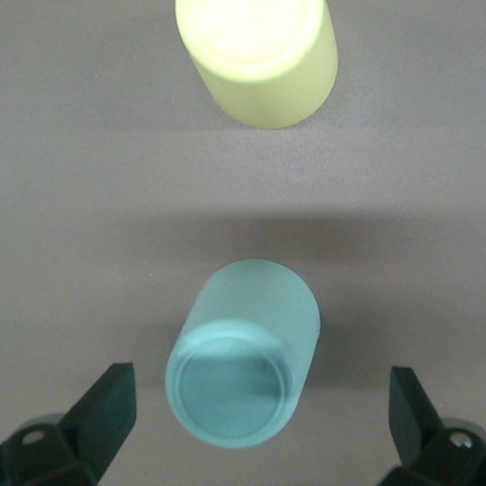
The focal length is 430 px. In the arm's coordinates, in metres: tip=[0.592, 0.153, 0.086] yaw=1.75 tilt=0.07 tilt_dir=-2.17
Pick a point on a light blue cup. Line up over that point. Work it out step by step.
Light blue cup: at (241, 354)
Where the gripper would land: (268, 369)
Offset right in the picture ~ -0.010 m
Offset up in the picture ~ 0.006 m
Picture right, in the arm's axes = (cos(yaw), sin(yaw)) = (cos(1.75), sin(1.75)) = (-0.178, 0.984)
Picture up, in the arm's axes = (-sin(yaw), cos(yaw)) = (-0.984, -0.178)
Move = offset right * picture right + offset up * picture up = -0.010 * (-0.178, 0.984) + 0.006 * (-0.984, -0.178) = (-0.004, -0.011) m
New position = tip + move = (0.592, 0.153) + (-0.004, -0.011) = (0.588, 0.142) m
Distance to move = sqrt((-0.004)**2 + (-0.011)**2) = 0.012 m
Lined up already (within 0.02 m)? 0.012 < 0.02, so yes
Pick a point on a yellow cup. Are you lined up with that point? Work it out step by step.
Yellow cup: at (254, 21)
Where the gripper would land: (268, 369)
Offset right in the picture ~ -0.002 m
Offset up in the picture ~ 0.134 m
Picture right, in the arm's axes = (cos(yaw), sin(yaw)) = (cos(1.75), sin(1.75)) = (-0.178, 0.984)
Picture up, in the arm's axes = (-sin(yaw), cos(yaw)) = (-0.984, -0.178)
Move = offset right * picture right + offset up * picture up = -0.002 * (-0.178, 0.984) + 0.134 * (-0.984, -0.178) = (-0.132, -0.026) m
New position = tip + move = (0.592, 0.153) + (-0.132, -0.026) = (0.460, 0.127) m
Distance to move = sqrt((-0.132)**2 + (-0.026)**2) = 0.135 m
Lined up (within 0.02 m)? 0.135 >= 0.02, so no
